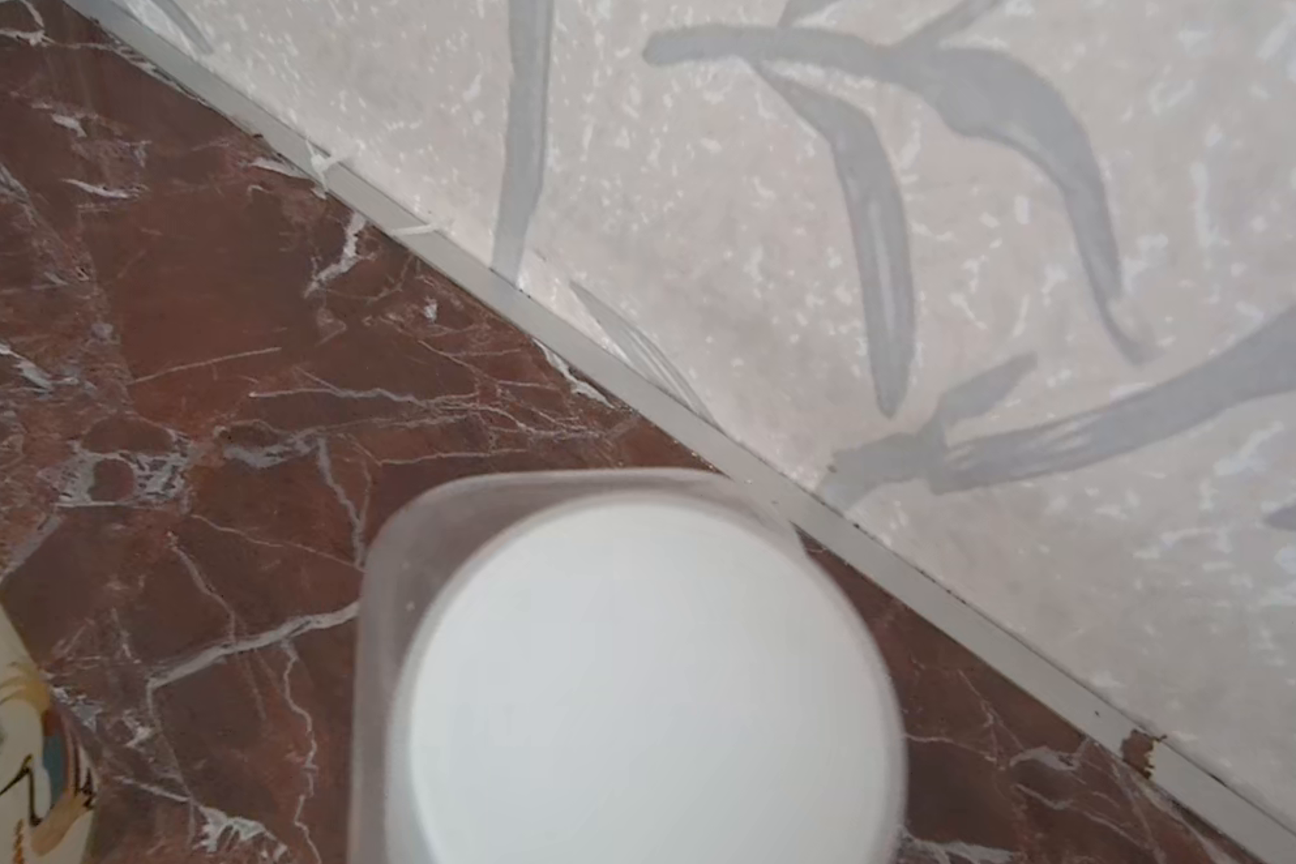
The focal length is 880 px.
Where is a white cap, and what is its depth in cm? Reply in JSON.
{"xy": [642, 783], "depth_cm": 6.5}
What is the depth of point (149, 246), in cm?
41.6
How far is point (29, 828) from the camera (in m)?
0.214
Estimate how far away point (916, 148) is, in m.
0.312
